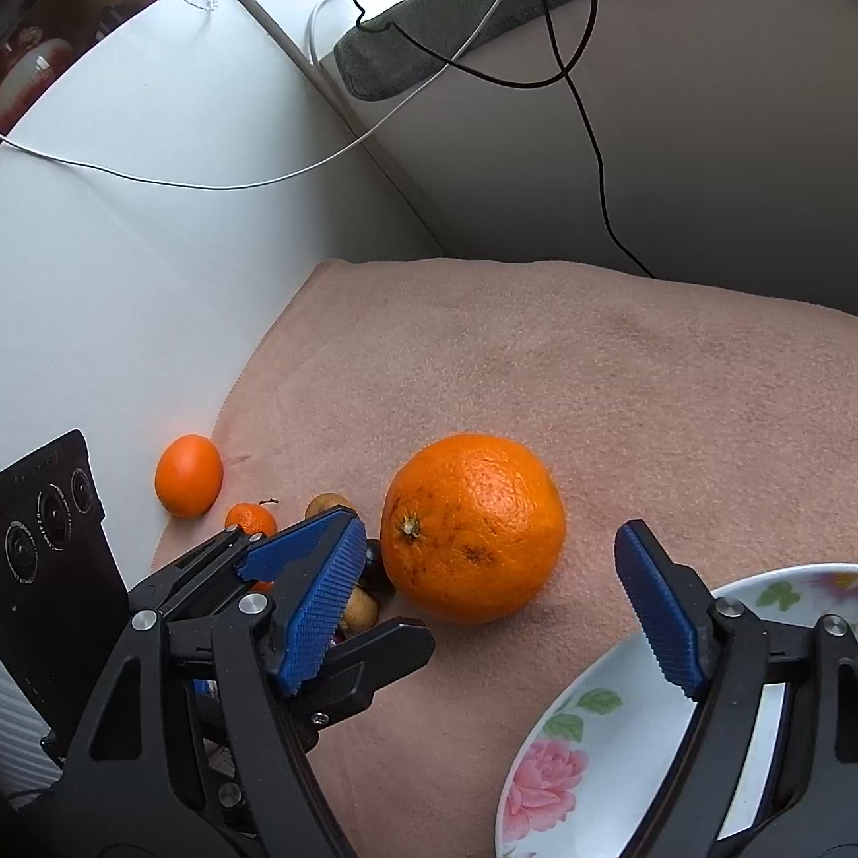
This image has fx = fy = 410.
Distance of the pink cloth located at (771, 433) from the lens? (in meters) A rough figure will do. Leave out the unit.
0.14
Please work out how wide the orange located at (474, 525) is. (in meters) A rough figure will do. Leave out the unit.
0.06
I want to know how far the orange located at (474, 525) is from the camera. (in meters) A rough figure will do. Leave out the unit.
0.12
